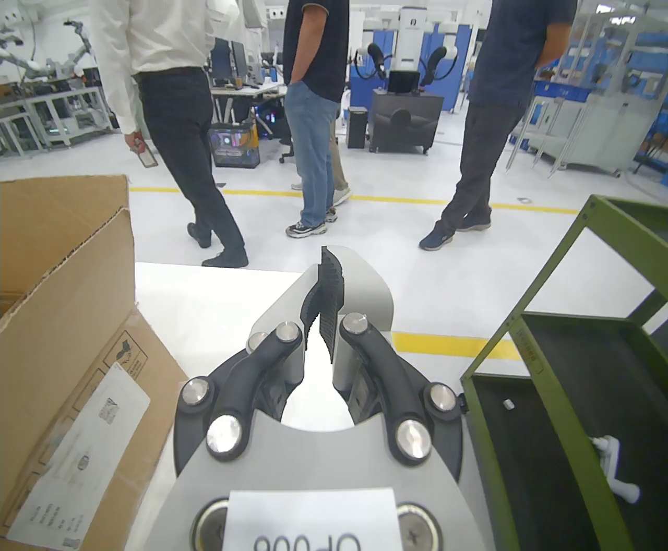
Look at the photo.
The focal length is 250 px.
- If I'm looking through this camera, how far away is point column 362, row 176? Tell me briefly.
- Looking through the camera, point column 362, row 176 is about 258.4 centimeters away.
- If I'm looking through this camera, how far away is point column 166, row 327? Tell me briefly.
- Looking through the camera, point column 166, row 327 is about 41.2 centimeters away.
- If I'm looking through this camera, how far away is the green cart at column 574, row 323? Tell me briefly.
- Looking through the camera, the green cart at column 574, row 323 is about 60.8 centimeters away.
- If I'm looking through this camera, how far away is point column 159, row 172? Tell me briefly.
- Looking through the camera, point column 159, row 172 is about 265.2 centimeters away.
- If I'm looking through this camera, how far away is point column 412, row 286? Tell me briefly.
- Looking through the camera, point column 412, row 286 is about 137.2 centimeters away.
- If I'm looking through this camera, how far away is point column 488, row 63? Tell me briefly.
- Looking through the camera, point column 488, row 63 is about 104.1 centimeters away.
